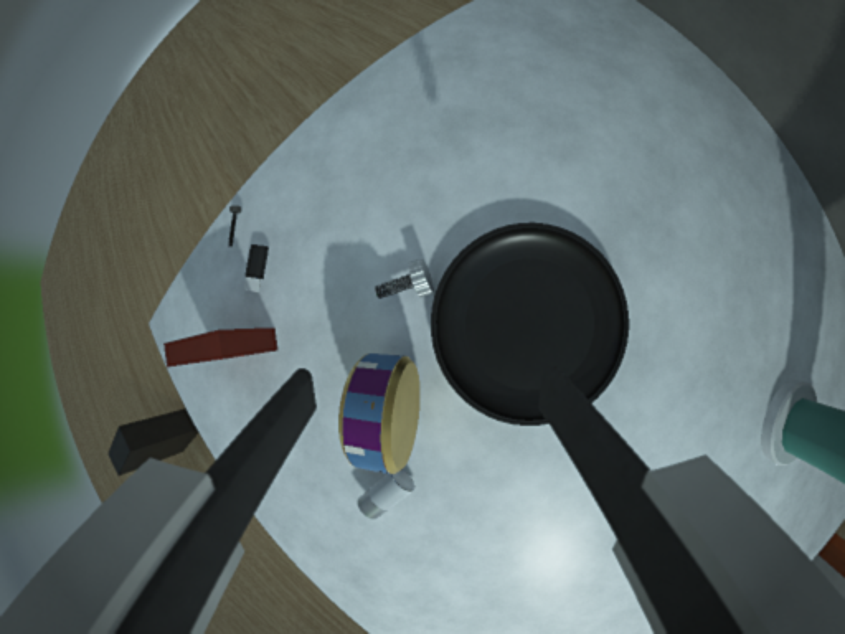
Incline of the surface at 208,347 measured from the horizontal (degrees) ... 0
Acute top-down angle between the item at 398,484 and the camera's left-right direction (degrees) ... 47
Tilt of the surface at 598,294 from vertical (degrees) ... 69
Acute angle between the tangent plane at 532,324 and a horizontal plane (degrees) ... 0
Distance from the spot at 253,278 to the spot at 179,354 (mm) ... 104
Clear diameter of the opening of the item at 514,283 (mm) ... 144
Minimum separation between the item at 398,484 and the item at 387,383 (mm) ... 23
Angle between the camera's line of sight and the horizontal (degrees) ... 77
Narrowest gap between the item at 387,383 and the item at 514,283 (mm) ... 16
